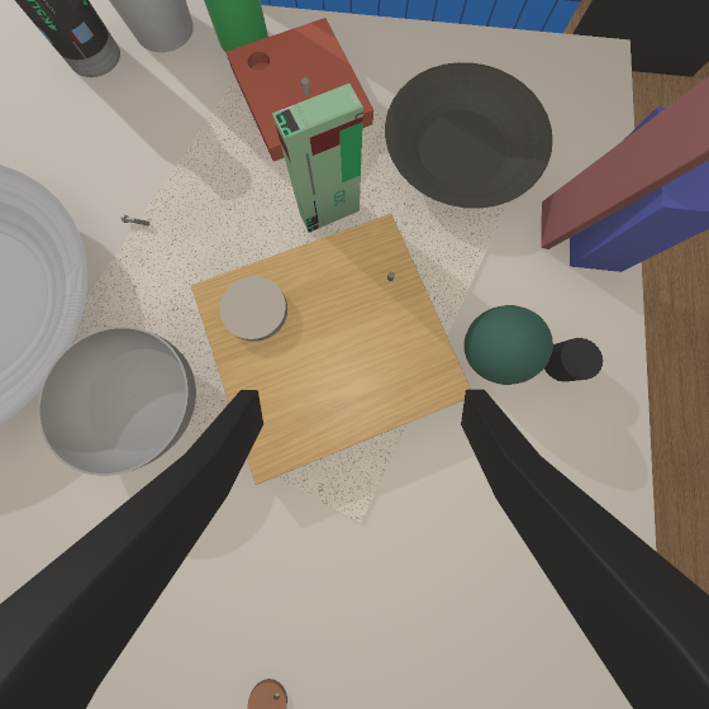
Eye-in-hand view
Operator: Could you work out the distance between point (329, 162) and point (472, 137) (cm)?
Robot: 15.9 cm
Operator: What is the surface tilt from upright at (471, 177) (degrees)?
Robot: 90°
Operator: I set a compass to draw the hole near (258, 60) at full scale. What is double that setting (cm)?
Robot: 2.0 cm
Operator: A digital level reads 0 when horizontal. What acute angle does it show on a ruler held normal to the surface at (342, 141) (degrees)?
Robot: 0°
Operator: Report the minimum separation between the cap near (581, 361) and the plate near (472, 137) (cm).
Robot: 11.9 cm
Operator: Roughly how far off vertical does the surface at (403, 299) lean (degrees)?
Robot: 90°
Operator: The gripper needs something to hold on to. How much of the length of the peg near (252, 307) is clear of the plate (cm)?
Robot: 0.8 cm
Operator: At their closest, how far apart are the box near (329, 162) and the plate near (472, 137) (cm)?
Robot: 3.8 cm
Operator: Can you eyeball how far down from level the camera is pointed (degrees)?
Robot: 81°
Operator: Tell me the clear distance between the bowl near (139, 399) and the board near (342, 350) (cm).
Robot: 1.7 cm
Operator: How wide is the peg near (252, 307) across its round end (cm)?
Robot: 4.8 cm
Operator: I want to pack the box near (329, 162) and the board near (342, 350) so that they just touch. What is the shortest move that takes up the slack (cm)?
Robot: 1.9 cm
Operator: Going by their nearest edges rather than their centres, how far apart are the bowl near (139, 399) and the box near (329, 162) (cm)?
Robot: 13.7 cm
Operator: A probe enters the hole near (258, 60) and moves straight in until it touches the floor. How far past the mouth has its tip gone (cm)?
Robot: 0.9 cm
